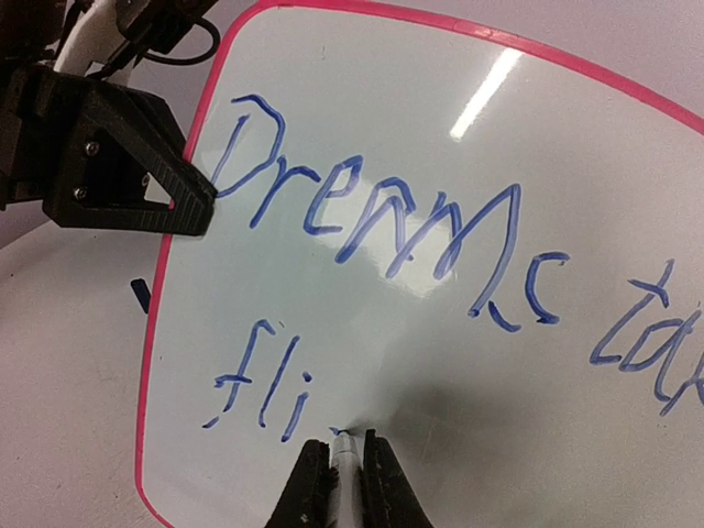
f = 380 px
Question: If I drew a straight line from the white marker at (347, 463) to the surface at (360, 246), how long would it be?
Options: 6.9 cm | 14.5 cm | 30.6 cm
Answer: 6.9 cm

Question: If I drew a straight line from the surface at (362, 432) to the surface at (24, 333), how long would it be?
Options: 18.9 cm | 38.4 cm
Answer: 38.4 cm

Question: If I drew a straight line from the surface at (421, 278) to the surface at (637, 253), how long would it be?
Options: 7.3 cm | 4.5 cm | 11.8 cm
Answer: 7.3 cm

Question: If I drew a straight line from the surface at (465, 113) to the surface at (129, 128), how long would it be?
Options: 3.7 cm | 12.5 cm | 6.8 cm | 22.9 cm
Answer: 12.5 cm

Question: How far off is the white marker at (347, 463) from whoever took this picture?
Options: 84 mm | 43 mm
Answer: 84 mm

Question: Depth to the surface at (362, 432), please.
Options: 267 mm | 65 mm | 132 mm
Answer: 132 mm

